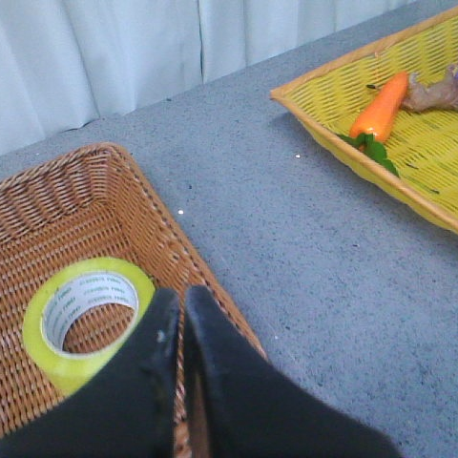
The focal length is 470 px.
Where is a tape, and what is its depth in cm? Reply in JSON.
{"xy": [91, 283], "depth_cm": 41.5}
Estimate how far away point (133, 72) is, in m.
0.631
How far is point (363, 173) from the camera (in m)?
0.477
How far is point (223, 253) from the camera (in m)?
0.486
